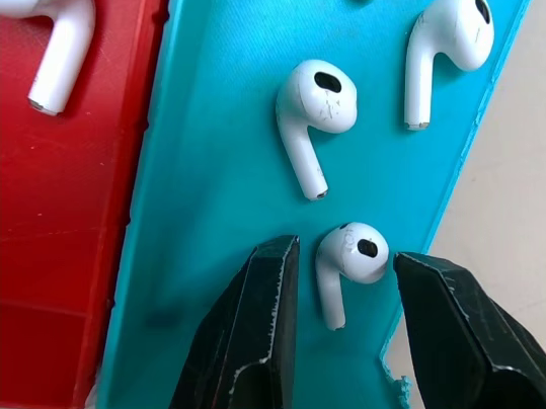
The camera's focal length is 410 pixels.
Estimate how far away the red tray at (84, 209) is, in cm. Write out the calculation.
Real size: about 6.9 cm
Edges: (84, 63), (84, 407)
Size in the image = 407 - 63 = 344 px
Distance from the camera = focal length * real size / size in the image = 410 * 6.9 / 344 = 8.2 cm
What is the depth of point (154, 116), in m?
0.067
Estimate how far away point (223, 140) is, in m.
0.091
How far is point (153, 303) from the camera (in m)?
0.097
